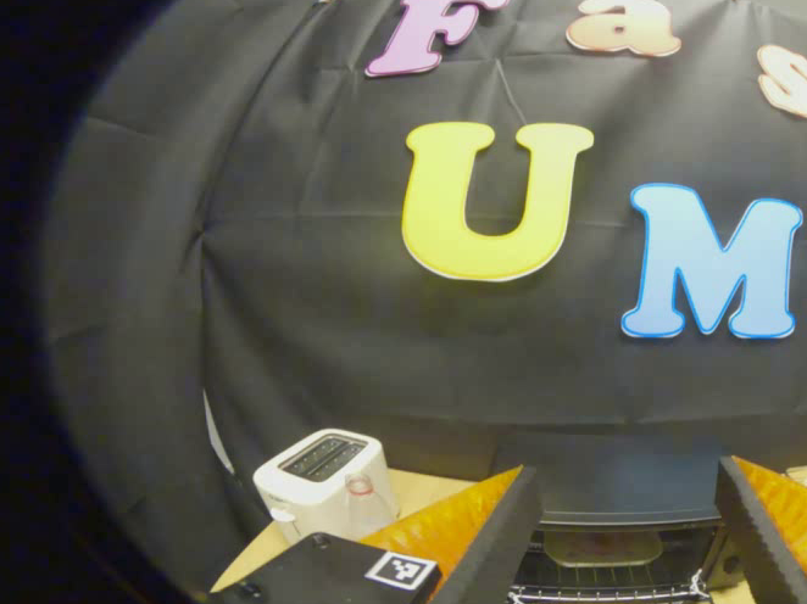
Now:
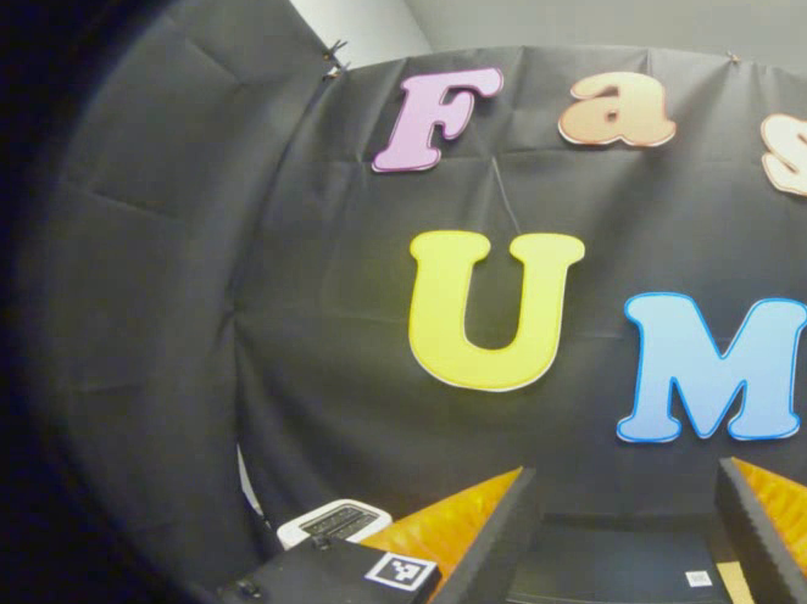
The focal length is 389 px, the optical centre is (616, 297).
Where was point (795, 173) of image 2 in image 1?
[788, 94]
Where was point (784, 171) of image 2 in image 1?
[778, 91]
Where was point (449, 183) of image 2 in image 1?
[449, 82]
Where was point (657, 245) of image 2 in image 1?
[660, 144]
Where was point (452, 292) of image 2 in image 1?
[452, 180]
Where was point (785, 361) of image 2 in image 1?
[781, 259]
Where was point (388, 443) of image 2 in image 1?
[373, 356]
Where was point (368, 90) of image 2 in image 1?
[363, 9]
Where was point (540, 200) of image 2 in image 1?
[546, 96]
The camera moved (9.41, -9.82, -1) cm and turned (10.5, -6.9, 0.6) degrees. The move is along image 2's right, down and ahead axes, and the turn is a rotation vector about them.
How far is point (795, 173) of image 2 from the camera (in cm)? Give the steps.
Same point in image 1: (788, 94)
Lens distortion: too large to triangulate
Depth by eye ≈ 79.7 cm
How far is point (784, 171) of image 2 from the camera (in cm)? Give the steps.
Same point in image 1: (778, 91)
Lens distortion: too large to triangulate
Depth by eye ≈ 79.7 cm
